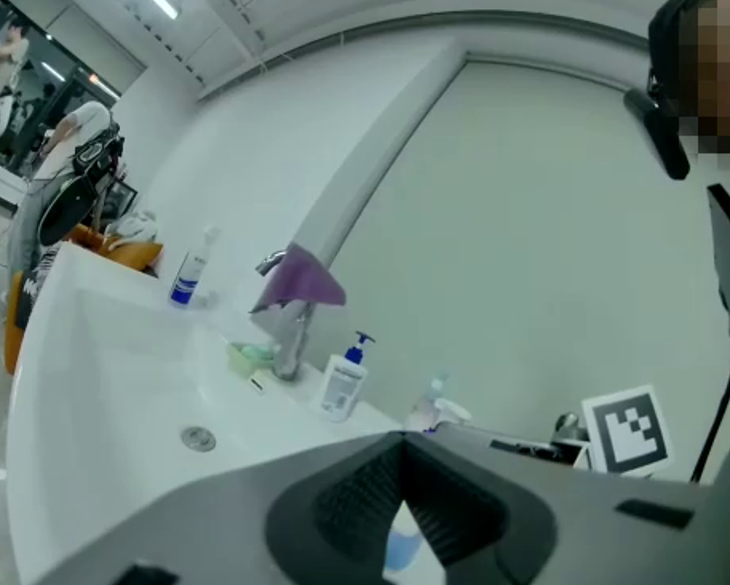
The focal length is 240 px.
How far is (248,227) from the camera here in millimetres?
856

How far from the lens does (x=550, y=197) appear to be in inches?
24.17

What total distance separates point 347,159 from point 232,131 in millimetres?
554

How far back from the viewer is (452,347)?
0.612 m

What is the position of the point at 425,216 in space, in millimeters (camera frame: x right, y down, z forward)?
(199, -261, 784)

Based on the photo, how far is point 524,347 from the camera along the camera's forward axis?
0.528 meters

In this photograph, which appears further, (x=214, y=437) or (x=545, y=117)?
(x=545, y=117)

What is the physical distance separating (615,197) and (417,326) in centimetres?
79.6

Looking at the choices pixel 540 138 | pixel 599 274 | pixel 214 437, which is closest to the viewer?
pixel 214 437

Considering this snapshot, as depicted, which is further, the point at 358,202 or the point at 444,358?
the point at 358,202

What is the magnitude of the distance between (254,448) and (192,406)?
0.175 meters

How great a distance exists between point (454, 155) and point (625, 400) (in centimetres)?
95.5

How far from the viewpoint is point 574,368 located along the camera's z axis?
45.2 cm

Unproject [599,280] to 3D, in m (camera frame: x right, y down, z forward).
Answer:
(0.642, -0.049, 0.481)

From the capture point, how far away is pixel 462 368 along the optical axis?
58.3 centimetres

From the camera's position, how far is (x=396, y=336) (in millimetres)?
693

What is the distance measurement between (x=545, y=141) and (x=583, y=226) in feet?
1.310

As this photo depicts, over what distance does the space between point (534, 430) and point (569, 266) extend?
0.467 meters

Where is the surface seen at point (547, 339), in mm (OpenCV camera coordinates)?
(469, 117, 507)

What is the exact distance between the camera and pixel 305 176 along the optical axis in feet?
2.721

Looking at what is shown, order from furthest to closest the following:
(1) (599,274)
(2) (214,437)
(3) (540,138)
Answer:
(3) (540,138), (1) (599,274), (2) (214,437)

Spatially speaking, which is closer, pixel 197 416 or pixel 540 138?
pixel 197 416

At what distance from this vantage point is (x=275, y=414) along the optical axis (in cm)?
41.3
